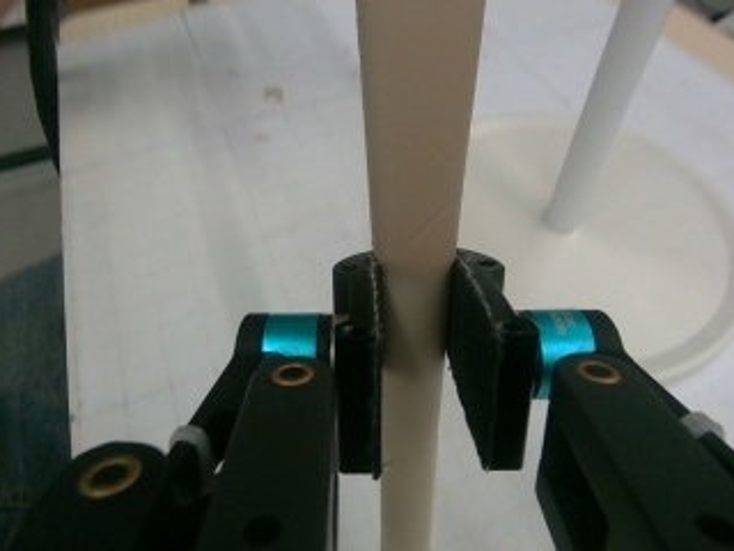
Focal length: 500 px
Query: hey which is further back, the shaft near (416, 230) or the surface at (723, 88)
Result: surface at (723, 88)
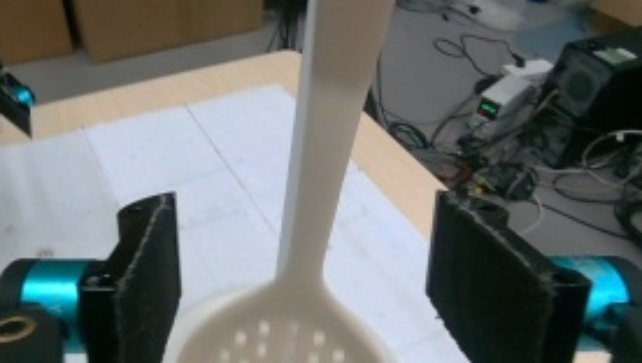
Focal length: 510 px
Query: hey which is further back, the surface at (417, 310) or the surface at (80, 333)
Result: surface at (417, 310)
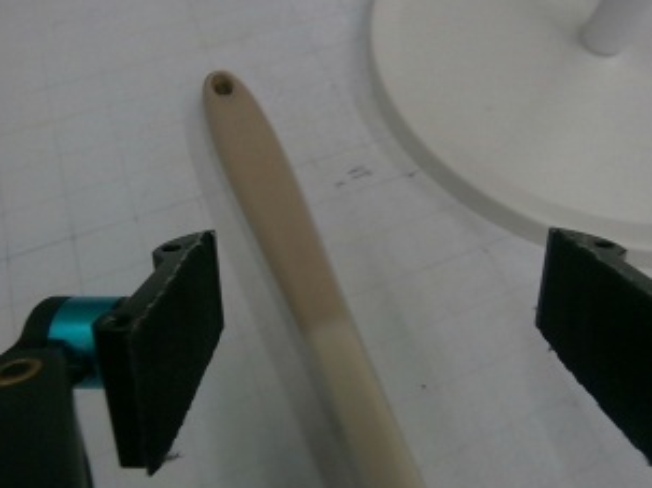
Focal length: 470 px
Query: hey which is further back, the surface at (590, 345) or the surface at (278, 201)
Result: surface at (278, 201)
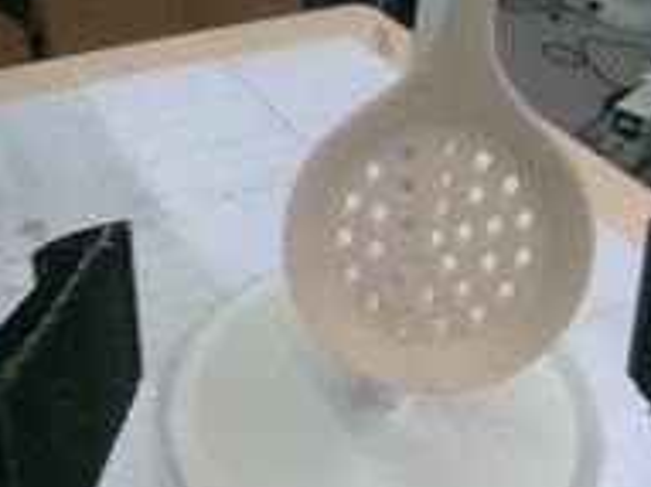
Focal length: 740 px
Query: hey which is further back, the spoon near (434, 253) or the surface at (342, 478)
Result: surface at (342, 478)
